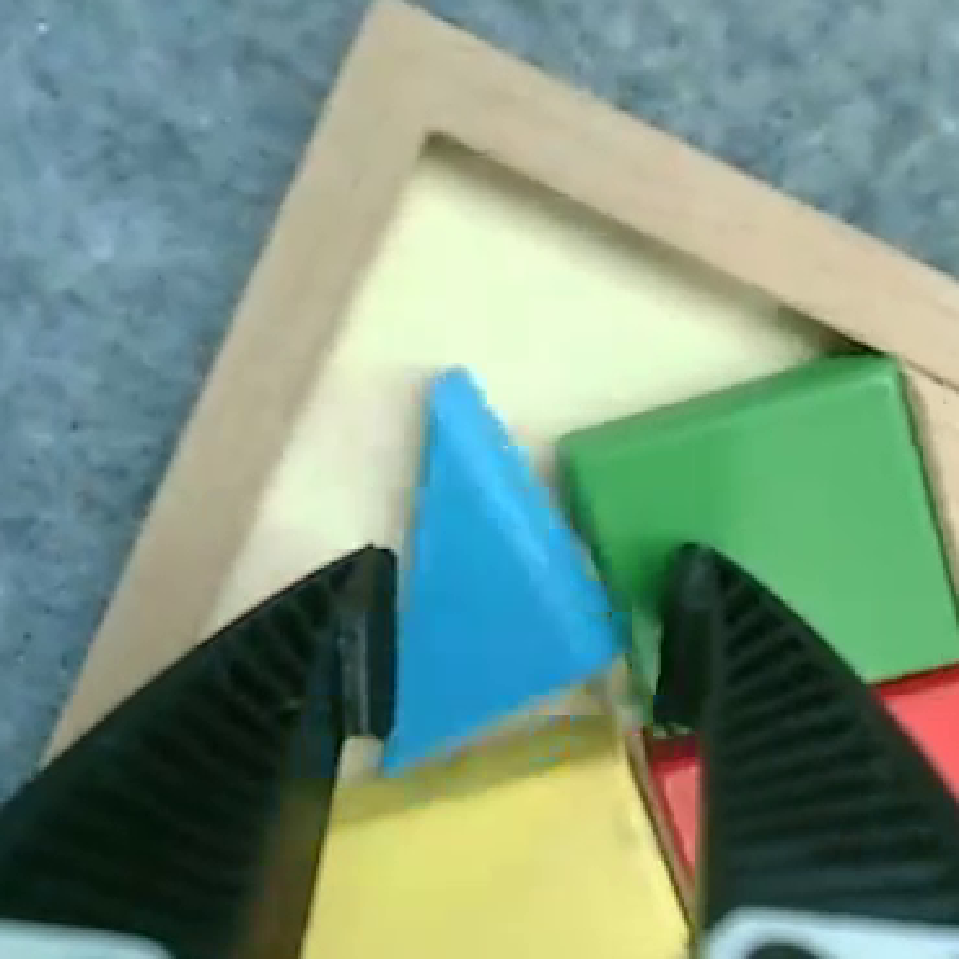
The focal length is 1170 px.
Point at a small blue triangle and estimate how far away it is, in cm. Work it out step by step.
Pixel: (485, 571)
Opposite edges: (403, 568), (599, 585)
Span in the image = √((599 - 403)² + (585 - 568)²) = 197 px
True span ≈ 2.1 cm
Depth = focal length × true span / span in the image = 1170 × 2.1 / 197 = 12.5 cm
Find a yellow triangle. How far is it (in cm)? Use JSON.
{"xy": [485, 869], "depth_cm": 13.4}
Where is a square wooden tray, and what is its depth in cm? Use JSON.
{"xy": [268, 338], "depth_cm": 12.0}
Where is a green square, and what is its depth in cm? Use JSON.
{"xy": [771, 504], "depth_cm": 12.1}
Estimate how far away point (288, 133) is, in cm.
12.2
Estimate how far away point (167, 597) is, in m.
0.128
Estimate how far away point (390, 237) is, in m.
0.122
